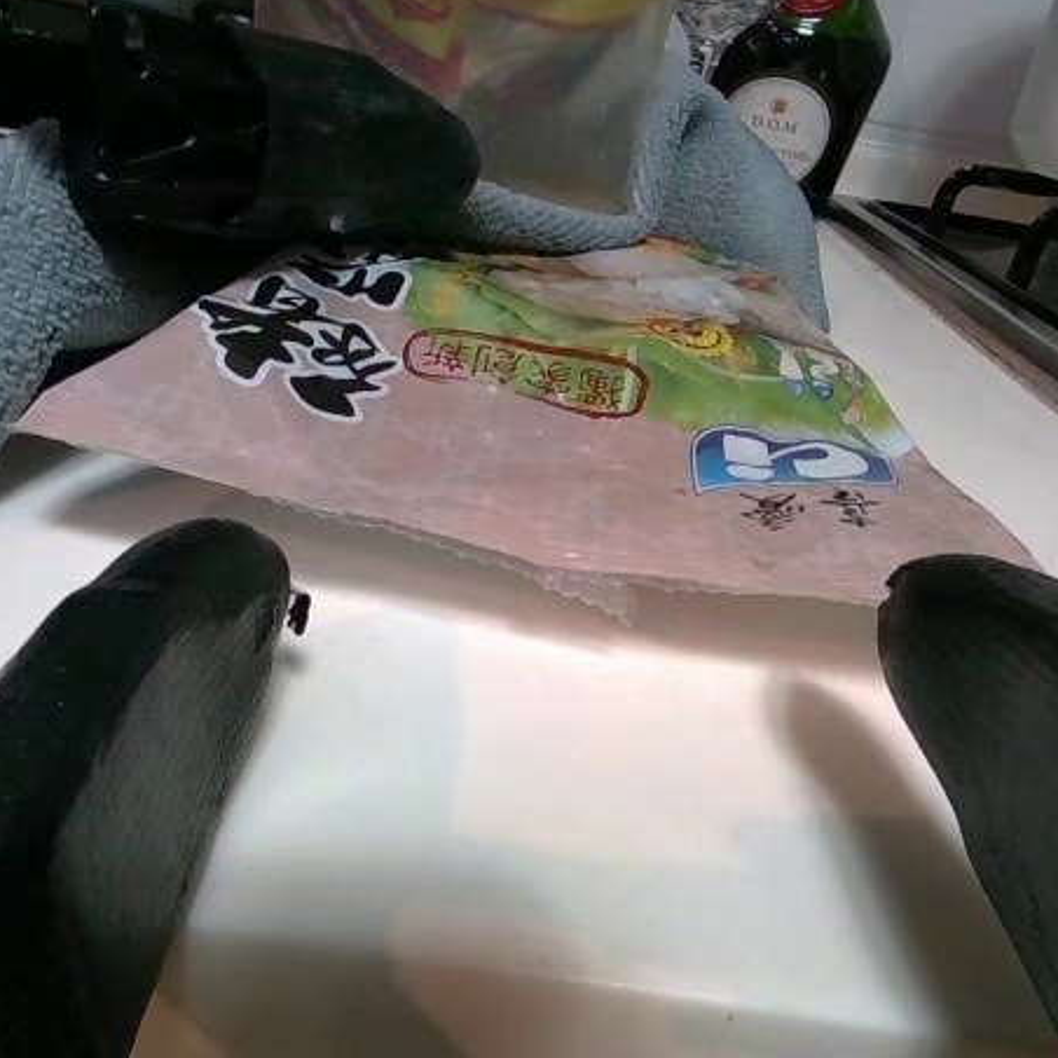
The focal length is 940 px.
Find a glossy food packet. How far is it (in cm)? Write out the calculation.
Position in the image: (562, 436)
Edges: (46, 395), (907, 431)
Size in the image = √((907 − 46)² + (431 − 395)²) = 862 px
Real size ≈ 13.0 cm
Distance = focal length × real size / size in the image = 940 × 13.0 / 862 = 14.2 cm
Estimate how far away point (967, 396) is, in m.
0.249
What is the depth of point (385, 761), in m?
0.099
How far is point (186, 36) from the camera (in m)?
0.132
